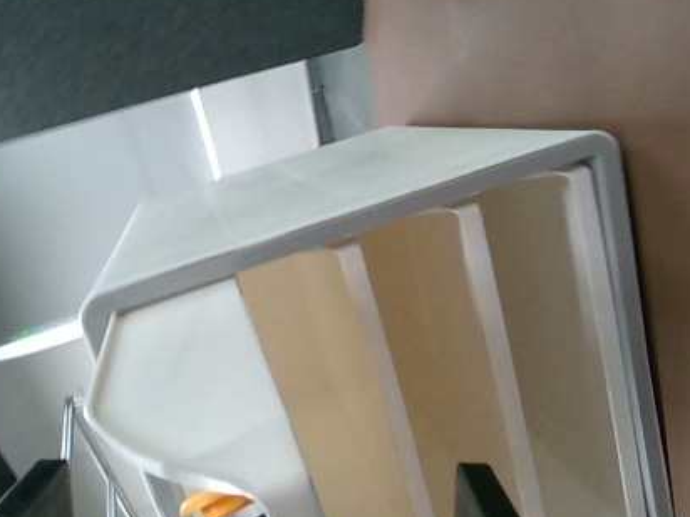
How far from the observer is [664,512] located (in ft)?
1.367

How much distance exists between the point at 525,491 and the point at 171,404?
0.819ft

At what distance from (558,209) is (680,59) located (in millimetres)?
103

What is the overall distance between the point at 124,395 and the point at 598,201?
265mm

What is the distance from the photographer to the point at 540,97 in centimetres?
41.9

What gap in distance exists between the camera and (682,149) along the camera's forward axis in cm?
31.5

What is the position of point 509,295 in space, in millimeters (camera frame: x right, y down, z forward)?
(97, 22, 392)

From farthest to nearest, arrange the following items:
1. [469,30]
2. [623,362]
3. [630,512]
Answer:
[469,30], [630,512], [623,362]

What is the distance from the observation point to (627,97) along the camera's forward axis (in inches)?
13.43

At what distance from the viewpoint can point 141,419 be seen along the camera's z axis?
22.6cm

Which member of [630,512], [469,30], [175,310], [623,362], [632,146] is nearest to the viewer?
[175,310]

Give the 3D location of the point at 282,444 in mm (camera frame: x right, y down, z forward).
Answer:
(-20, 59, 205)

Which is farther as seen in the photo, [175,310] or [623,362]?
[623,362]

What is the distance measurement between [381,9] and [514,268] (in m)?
0.380

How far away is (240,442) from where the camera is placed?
209 mm

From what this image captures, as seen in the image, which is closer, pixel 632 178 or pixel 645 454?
pixel 632 178

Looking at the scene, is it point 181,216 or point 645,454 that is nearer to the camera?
point 645,454

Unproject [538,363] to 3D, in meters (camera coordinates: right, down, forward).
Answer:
(0.123, 0.068, 0.425)

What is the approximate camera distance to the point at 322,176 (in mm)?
458

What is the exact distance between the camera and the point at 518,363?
1.394 ft

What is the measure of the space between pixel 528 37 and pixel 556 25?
0.104ft

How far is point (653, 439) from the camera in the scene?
0.402 meters

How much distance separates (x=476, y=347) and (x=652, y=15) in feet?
0.649
